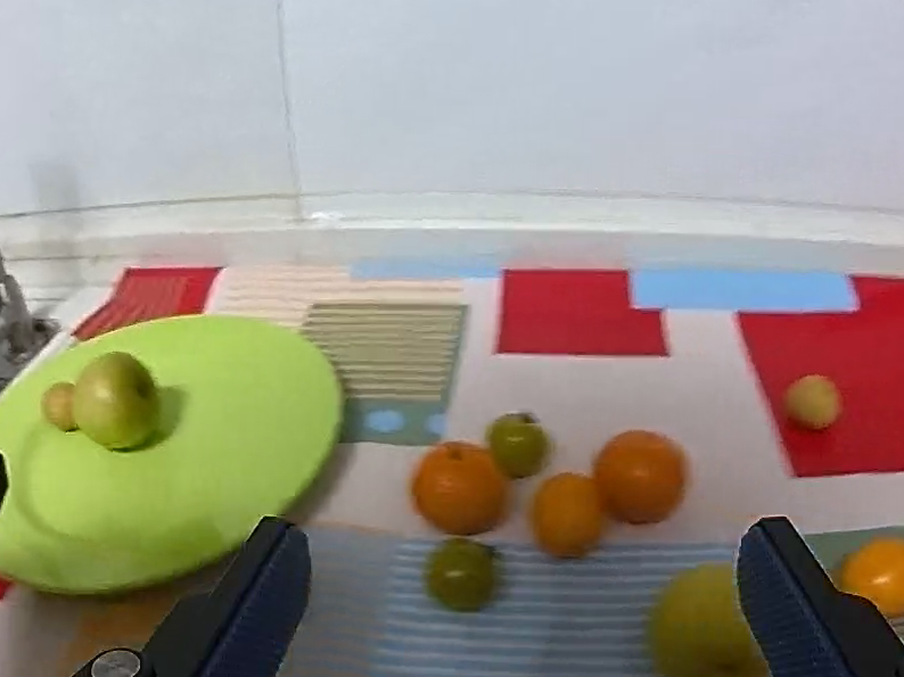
A cursor meant for the small green fruit seen at (459,569) was placed on the big yellow-green fruit seen at (699,641) by mistake. Which direction, as seen in this photo, corrects it: right or left?
Left
In a top-bottom mirrored copy of this photo, which side shows the big yellow-green fruit seen at (699,641), right or left?
Right
